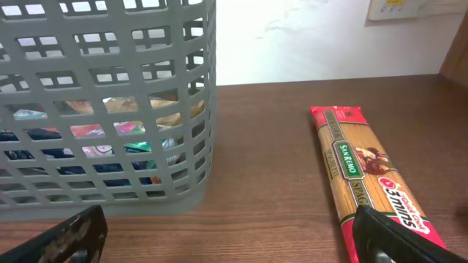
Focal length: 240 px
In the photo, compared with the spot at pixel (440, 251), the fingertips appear higher.
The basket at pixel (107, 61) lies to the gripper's left.
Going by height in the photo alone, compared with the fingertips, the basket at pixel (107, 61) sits higher.
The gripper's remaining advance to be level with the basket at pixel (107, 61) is 92 millimetres.
